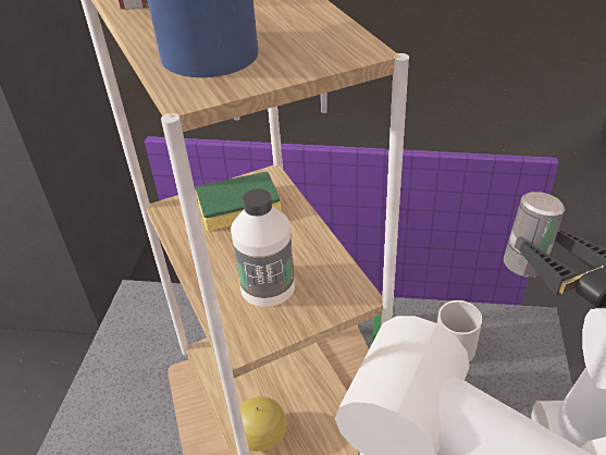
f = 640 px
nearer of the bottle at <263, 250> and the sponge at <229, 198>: the bottle
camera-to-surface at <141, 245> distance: 218.9 cm
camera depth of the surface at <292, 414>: 99.4 cm
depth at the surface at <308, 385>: 103.0 cm
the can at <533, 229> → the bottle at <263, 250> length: 45.5 cm
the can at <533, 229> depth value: 92.6 cm
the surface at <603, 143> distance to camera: 253.9 cm
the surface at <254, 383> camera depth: 104.0 cm
